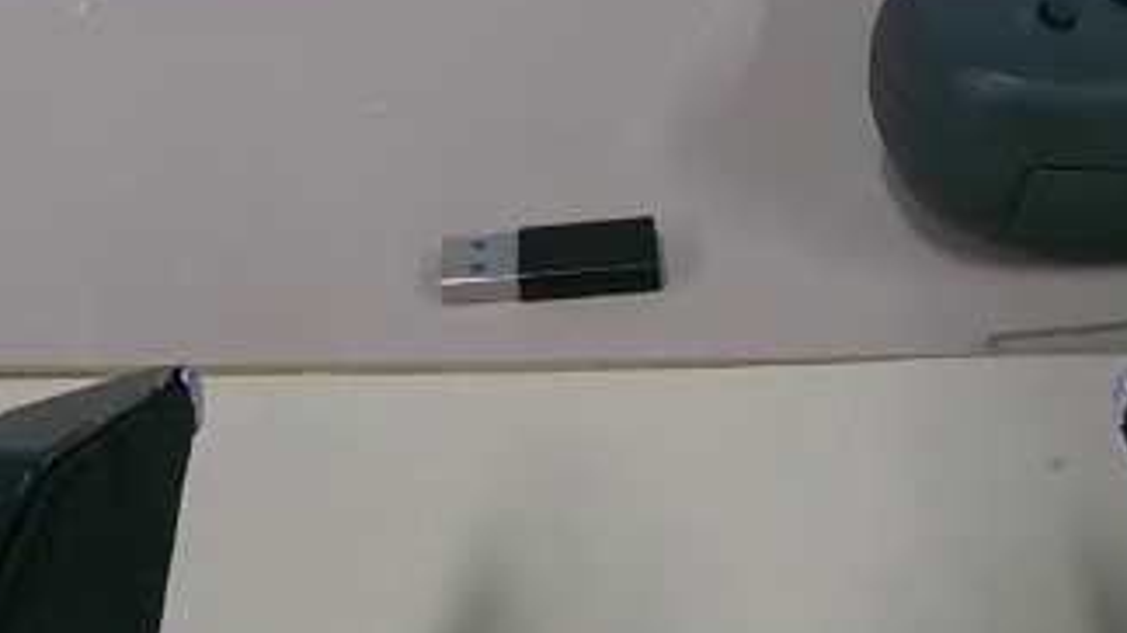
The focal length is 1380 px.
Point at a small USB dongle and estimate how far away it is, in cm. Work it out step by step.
Pixel: (554, 255)
Opposite edges: (435, 273), (663, 252)
Span in pixels = √((663 − 435)² + (273 − 252)²) = 229 px
True span ≈ 3.5 cm
Distance from the camera = focal length × true span ÷ span in pixels = 1380 × 3.5 ÷ 229 = 21.1 cm
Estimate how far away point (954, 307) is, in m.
0.198
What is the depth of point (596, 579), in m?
0.163
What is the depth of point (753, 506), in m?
0.170
